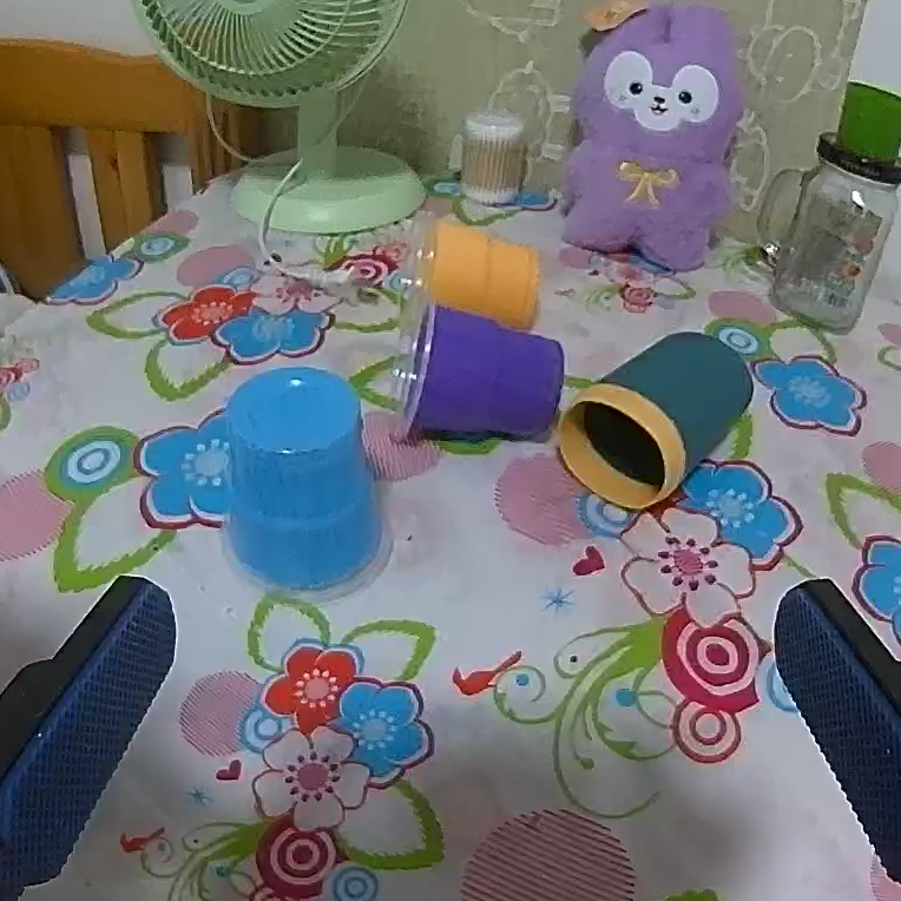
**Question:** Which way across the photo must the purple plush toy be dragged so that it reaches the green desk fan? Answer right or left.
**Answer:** left

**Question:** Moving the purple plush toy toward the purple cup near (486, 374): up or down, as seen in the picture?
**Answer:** down

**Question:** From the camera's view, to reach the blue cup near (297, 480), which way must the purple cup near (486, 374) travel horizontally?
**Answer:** left

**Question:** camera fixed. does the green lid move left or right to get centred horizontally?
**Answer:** left

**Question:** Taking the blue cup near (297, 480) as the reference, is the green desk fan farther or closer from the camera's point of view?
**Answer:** farther

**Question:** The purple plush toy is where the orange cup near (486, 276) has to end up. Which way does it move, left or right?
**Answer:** right

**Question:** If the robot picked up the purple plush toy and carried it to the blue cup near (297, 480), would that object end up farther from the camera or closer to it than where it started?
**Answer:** closer

